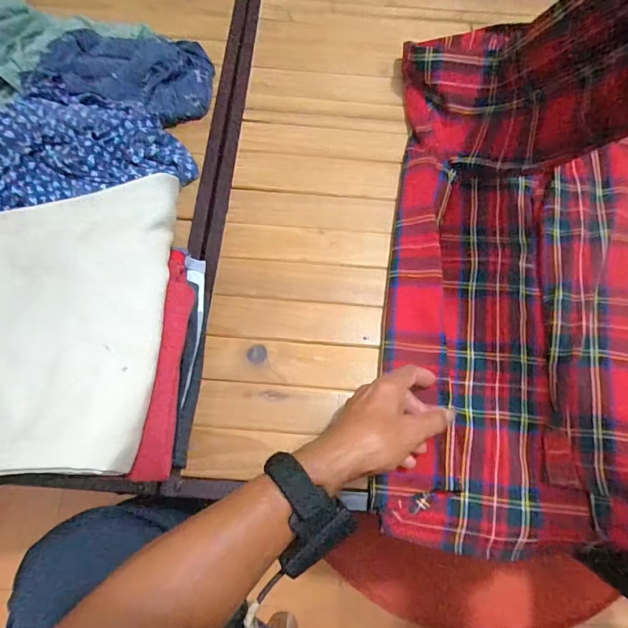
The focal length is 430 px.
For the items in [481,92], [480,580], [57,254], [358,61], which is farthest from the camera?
[480,580]

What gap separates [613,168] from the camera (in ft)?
1.786

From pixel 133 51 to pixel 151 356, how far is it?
0.479 m

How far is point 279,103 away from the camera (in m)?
0.608

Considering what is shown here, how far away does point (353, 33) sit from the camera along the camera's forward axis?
2.144 feet

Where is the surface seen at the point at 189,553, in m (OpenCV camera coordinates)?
(-0.083, 0.159, 0.287)

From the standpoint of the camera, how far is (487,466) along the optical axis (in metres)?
0.435

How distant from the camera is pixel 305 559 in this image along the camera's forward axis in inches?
14.14

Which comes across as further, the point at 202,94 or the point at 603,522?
the point at 202,94

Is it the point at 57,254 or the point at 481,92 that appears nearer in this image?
the point at 57,254

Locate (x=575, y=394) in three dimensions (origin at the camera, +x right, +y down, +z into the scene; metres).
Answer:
(0.277, 0.085, 0.457)

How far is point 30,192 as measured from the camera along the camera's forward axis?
0.534m

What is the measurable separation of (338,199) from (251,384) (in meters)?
0.263

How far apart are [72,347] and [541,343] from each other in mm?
473

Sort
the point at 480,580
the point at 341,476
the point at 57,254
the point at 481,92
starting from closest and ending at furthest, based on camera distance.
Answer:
the point at 341,476, the point at 57,254, the point at 481,92, the point at 480,580

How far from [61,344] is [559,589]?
0.822 meters

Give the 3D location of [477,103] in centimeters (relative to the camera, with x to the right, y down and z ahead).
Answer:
(21.6, -27.8, 56.9)

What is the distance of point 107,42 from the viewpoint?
1.964 feet

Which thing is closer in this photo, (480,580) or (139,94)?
(139,94)

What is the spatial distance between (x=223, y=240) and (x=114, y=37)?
1.156 feet

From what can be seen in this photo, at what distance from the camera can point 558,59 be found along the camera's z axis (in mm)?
433

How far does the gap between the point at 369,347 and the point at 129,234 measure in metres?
0.272

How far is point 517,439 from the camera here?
17.56 inches
